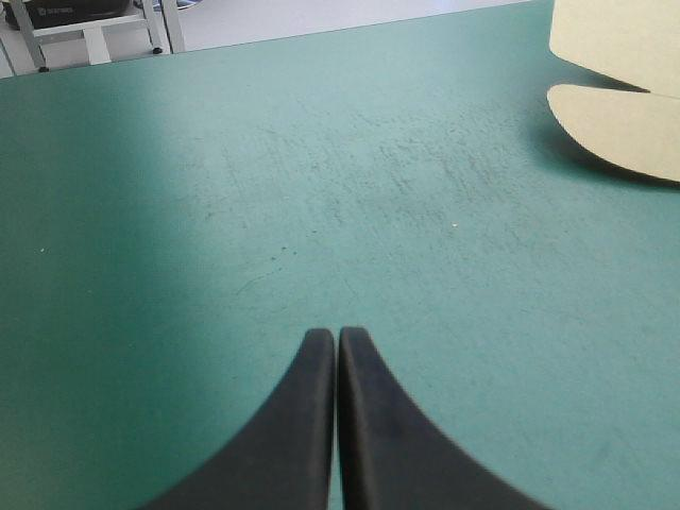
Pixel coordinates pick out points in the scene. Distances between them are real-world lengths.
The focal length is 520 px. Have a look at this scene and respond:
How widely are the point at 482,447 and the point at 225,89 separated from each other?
1.599ft

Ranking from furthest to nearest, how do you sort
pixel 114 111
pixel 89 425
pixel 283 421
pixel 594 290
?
pixel 114 111 → pixel 594 290 → pixel 89 425 → pixel 283 421

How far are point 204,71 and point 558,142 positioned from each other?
1.390 ft

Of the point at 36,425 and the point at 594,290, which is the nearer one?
the point at 36,425

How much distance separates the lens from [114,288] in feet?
1.226

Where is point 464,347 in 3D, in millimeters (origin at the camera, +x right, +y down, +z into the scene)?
(80, 74, 329)

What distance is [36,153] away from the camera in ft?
1.695

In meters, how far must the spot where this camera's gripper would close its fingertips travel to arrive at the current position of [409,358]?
0.213

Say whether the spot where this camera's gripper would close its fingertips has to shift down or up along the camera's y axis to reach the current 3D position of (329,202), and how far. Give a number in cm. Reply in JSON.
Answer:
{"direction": "up", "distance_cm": 5.4}

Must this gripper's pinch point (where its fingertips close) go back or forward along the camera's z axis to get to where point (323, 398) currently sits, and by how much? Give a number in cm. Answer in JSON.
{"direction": "back", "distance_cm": 3.4}

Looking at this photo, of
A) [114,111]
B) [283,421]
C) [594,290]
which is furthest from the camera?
[114,111]

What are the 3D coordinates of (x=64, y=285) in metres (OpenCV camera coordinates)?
(-0.193, 0.040, 0.377)

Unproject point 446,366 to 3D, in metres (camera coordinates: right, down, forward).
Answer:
(0.067, 0.083, 0.318)

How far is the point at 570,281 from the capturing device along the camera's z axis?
0.372m

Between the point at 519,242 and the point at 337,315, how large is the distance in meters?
0.156

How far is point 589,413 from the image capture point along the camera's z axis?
0.293 meters

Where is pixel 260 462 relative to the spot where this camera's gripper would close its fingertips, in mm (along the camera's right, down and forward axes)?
(-11, -2, -52)

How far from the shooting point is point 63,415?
0.298 m

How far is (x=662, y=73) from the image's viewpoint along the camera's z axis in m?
0.482

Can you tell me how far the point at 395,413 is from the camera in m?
0.081

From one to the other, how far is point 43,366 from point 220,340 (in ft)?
0.349

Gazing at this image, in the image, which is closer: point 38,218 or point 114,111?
point 38,218

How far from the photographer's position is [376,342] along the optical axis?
1.091 ft

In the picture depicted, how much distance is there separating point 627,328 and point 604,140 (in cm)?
20.3

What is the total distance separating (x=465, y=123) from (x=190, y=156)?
11.07 inches

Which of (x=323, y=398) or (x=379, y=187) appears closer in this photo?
(x=323, y=398)

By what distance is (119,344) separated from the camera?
13.21 inches
